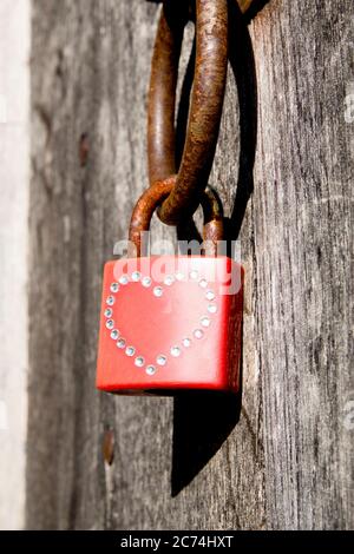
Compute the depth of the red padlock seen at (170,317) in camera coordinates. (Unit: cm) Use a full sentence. Relative to the camera, the red padlock seen at (170,317) sits at a depth of 36.6 cm.
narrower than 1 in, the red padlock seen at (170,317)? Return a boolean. False
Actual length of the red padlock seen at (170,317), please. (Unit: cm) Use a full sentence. Along its longest axis, the red padlock seen at (170,317) measures 6.0 cm.
